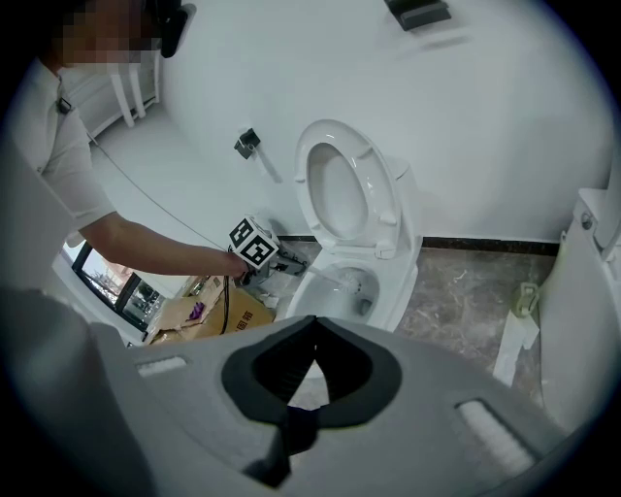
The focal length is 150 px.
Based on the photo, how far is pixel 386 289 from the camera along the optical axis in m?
0.369

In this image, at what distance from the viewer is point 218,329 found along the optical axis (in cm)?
69.9

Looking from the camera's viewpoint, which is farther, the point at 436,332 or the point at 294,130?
the point at 294,130

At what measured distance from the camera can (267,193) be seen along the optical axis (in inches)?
49.30

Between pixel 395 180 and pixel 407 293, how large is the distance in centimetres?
57.3

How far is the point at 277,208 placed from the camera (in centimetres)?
135.7

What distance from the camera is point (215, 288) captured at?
876 mm

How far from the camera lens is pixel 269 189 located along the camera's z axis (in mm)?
1192

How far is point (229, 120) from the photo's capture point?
0.774m

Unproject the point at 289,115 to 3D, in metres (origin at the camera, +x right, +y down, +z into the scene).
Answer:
(-0.125, -0.660, 0.601)

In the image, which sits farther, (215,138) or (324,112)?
(215,138)

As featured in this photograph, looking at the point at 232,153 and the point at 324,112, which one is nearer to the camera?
the point at 324,112

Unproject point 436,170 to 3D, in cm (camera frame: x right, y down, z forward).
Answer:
(49.7, -30.4, 45.6)

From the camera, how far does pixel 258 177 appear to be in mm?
1126

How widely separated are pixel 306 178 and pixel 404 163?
1.012 ft

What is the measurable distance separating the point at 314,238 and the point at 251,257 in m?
1.153

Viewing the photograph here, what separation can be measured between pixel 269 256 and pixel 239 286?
0.118 m

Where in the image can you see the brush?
(347, 283)
